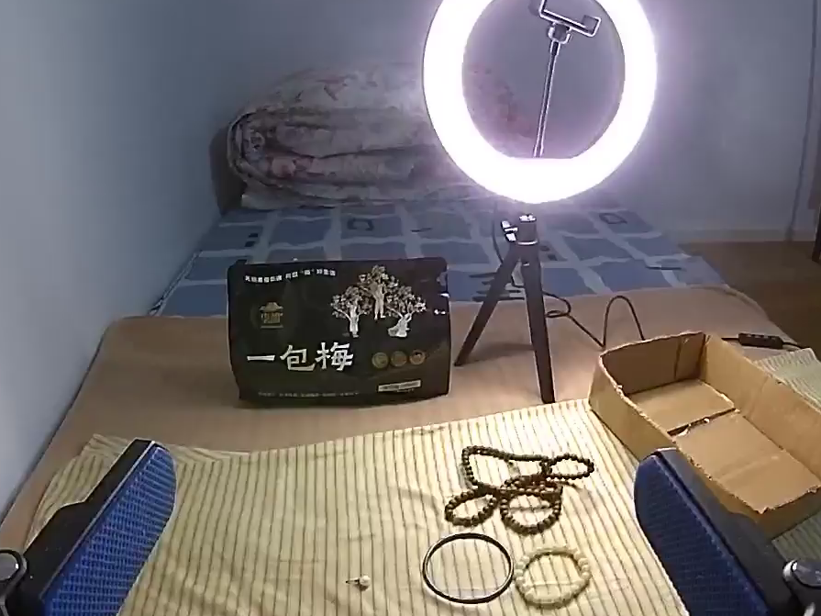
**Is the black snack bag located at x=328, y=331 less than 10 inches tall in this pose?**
yes

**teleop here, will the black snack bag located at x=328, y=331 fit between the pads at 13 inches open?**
yes

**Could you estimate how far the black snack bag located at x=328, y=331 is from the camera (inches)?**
around 23 inches

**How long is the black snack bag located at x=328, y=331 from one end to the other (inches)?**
around 9 inches

